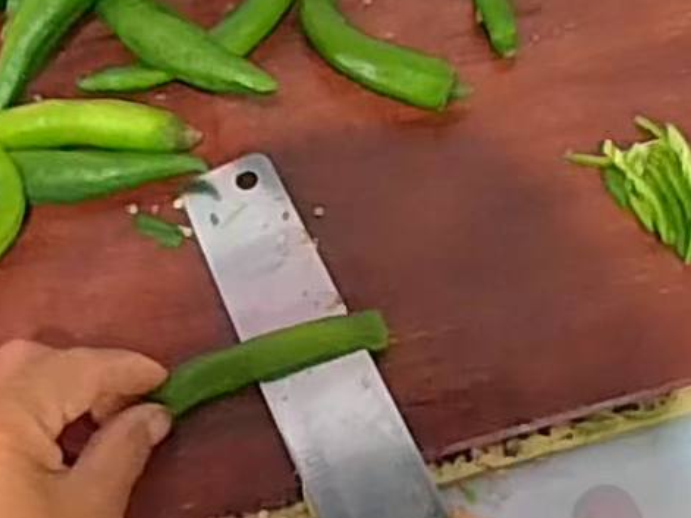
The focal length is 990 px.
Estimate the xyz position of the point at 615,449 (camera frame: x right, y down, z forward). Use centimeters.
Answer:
(10.3, 7.3, 37.1)

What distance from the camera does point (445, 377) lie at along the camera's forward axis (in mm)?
378

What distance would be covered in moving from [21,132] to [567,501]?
10.41 inches

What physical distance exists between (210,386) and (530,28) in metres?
0.223

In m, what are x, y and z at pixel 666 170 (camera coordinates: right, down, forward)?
(0.135, -0.037, 0.409)

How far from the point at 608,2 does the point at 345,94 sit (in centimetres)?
13.4

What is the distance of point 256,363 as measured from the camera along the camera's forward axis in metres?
0.375

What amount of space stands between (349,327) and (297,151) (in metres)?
0.092

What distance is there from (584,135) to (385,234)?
0.329 ft

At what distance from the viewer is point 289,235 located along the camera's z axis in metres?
0.405

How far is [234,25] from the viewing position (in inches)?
17.54

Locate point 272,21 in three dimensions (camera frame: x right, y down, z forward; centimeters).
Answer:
(-3.3, -10.8, 45.4)

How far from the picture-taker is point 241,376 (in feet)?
1.229

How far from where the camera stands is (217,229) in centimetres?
41.0

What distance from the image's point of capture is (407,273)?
39.9 centimetres

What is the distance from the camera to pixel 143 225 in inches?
16.34

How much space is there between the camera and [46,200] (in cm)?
41.7
